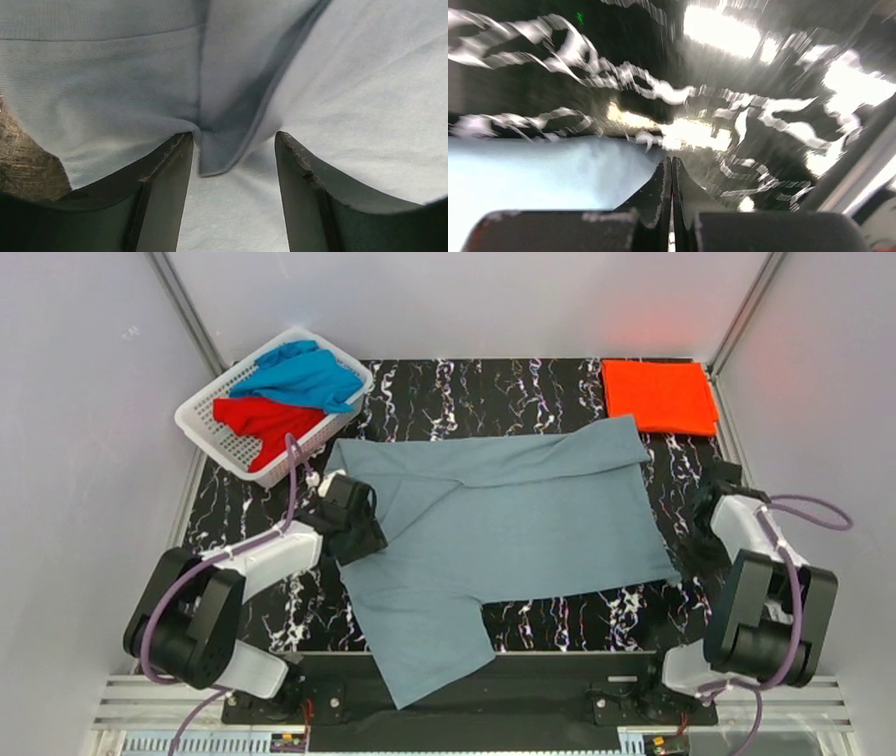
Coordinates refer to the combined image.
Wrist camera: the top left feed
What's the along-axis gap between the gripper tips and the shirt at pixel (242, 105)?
2.0 centimeters.
